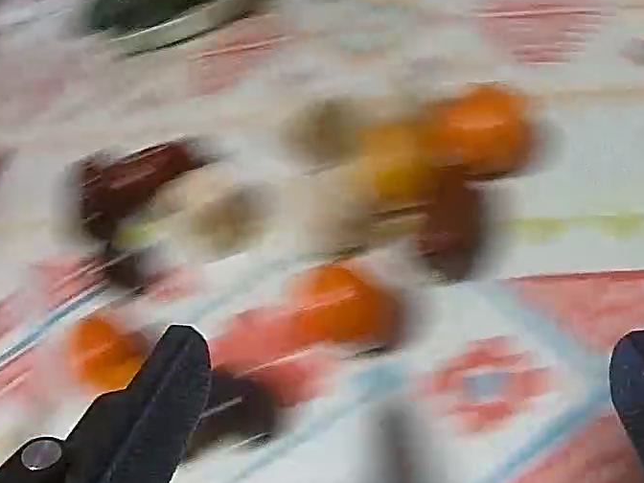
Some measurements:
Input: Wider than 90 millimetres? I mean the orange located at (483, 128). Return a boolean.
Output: False
